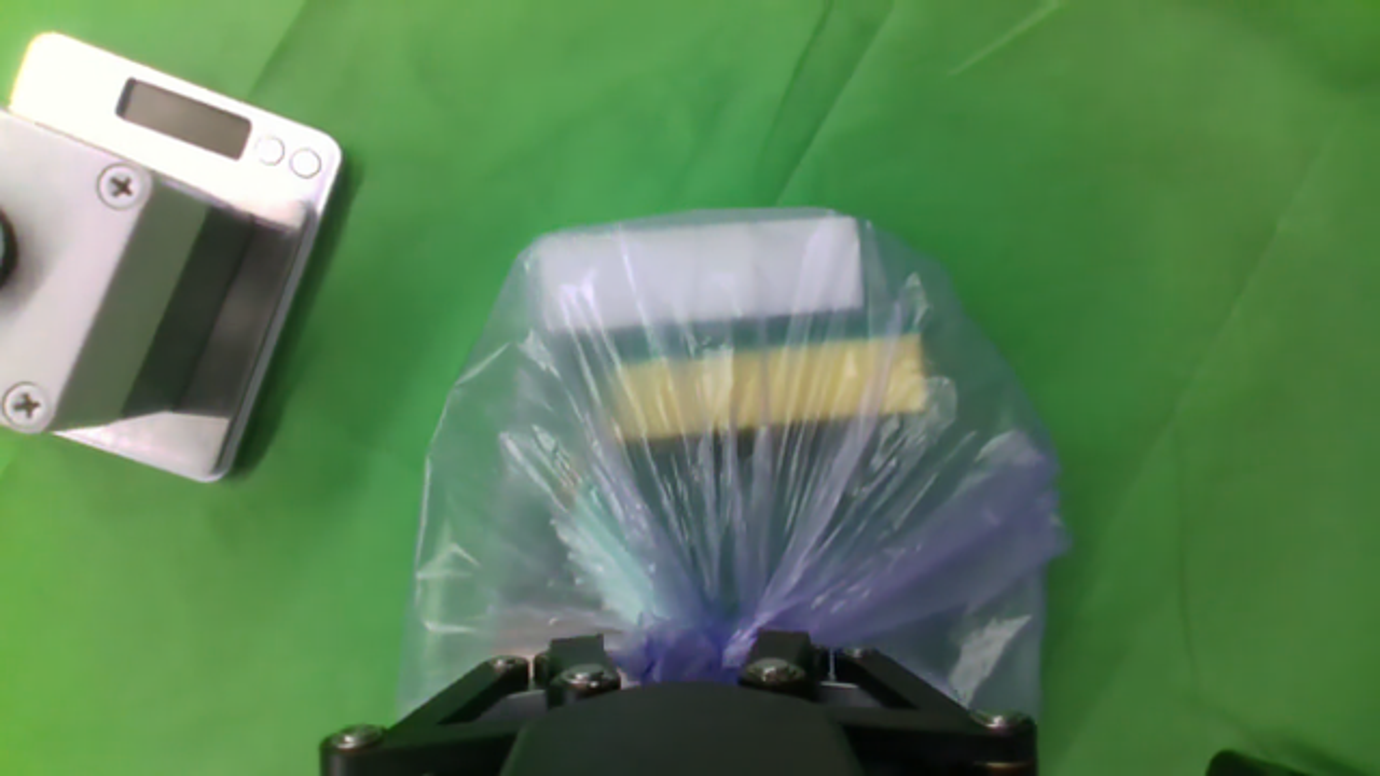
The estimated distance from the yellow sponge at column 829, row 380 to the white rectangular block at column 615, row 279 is 2.7in.
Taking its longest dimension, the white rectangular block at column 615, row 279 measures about 3.9in.
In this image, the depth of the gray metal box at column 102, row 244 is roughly 9.8in.
